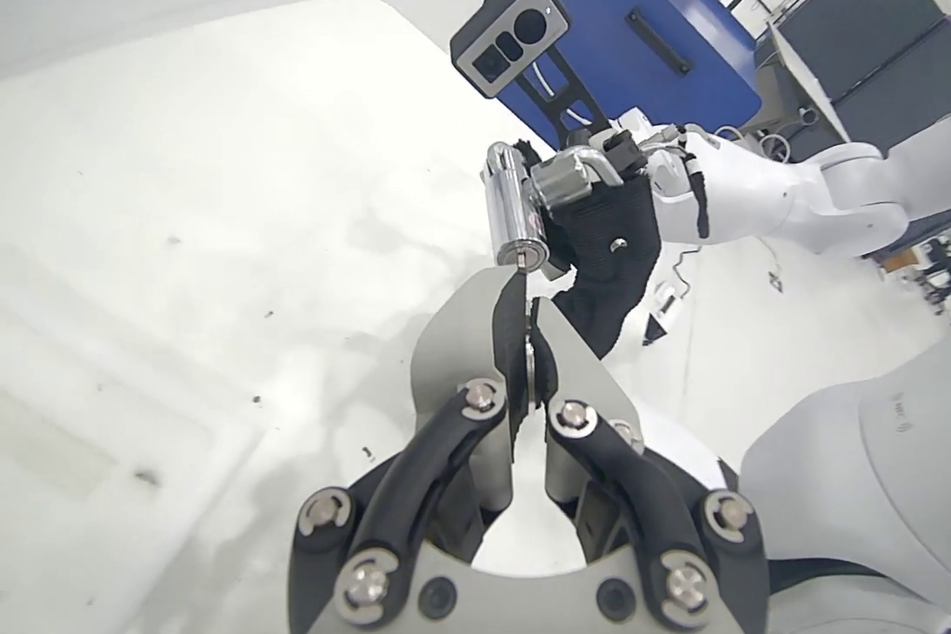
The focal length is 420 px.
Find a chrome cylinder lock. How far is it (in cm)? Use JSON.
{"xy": [515, 209], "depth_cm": 14.9}
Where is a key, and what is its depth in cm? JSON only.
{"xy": [530, 363], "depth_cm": 11.9}
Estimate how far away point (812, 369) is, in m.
2.295
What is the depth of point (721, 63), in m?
0.673
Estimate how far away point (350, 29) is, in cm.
51.2
